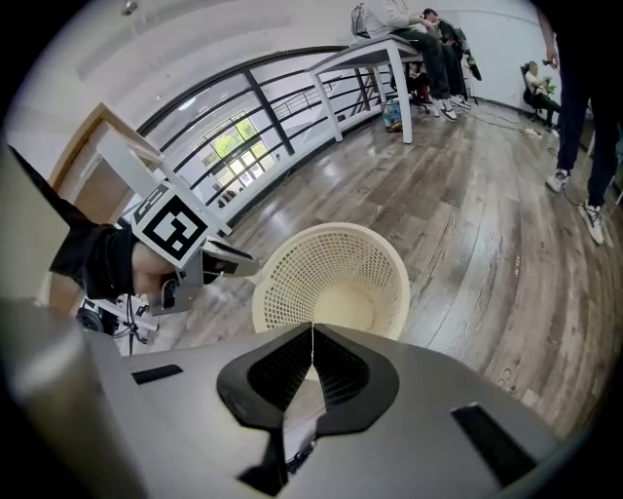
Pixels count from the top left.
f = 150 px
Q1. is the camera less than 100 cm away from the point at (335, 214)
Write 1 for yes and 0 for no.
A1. 1

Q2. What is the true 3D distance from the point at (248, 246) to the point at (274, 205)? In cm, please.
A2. 34.7

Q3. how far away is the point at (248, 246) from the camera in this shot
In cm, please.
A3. 84.1

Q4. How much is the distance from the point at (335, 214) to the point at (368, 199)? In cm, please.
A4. 17.9

